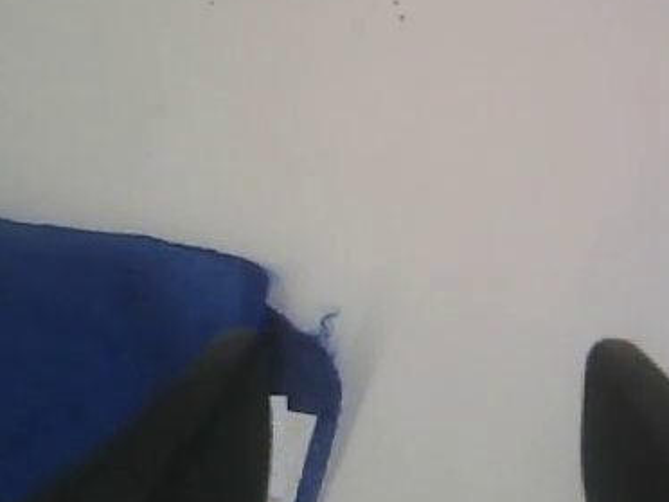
Need depth of the towel at column 18, row 349 from the camera.
a. 17 in b. 10 in
b
Compute the depth of the surface at column 567, row 207 in camera coordinates.
a. 6 in b. 11 in
b
Could you estimate how far the surface at column 382, row 313 is from the camera?
a. 10 in b. 17 in c. 6 in d. 3 in
a
So how far away from us is the surface at column 428, row 486 in this picture?
a. 5 in b. 3 in c. 9 in d. 17 in
c
